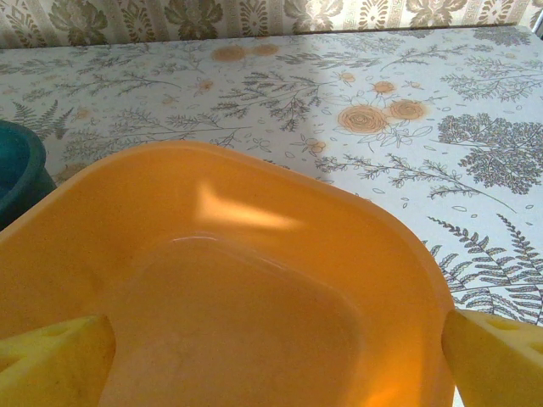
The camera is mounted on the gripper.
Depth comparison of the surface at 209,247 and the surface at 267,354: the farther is the surface at 209,247.
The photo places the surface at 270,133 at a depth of 27.1 cm.
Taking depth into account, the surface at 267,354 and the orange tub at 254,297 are 3.0 cm apart.
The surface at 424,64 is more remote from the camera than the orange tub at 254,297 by 15.8 cm.
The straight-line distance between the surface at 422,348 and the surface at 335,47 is 33.8 cm.
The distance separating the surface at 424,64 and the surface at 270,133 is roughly 18.8 cm.
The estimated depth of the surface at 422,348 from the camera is 10.6 cm.
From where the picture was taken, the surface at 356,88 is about 30.9 cm away.
